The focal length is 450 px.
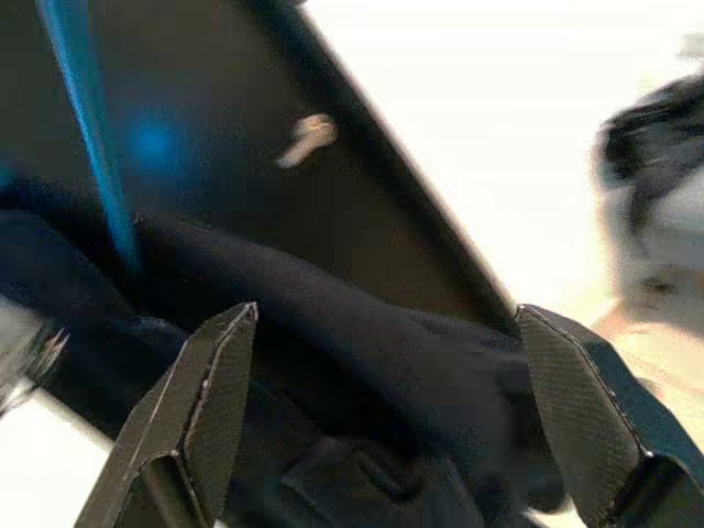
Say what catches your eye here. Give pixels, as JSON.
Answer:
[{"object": "dark cloth", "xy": [362, 374]}]

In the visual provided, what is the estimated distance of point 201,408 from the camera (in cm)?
7.7

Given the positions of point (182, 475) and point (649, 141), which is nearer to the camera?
point (182, 475)

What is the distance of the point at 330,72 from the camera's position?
858 millimetres

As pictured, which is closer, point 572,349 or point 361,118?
point 572,349

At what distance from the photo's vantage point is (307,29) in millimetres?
842

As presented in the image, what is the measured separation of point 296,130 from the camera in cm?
96.4

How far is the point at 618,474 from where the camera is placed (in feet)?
0.234

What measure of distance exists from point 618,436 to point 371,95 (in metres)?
0.881

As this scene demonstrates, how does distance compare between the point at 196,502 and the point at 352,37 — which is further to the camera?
the point at 352,37

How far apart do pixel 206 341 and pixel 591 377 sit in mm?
74

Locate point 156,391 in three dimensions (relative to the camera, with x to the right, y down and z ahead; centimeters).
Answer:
(-3.6, 2.5, 8.3)

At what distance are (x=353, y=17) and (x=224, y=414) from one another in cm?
90.4

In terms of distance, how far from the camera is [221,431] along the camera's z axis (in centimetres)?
7.9

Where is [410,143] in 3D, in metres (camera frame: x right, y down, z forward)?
(0.121, -0.234, 0.917)

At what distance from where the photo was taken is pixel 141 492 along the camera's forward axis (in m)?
0.066

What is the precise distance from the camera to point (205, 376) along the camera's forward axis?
0.081 metres

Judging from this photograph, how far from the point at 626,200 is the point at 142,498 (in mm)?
1069
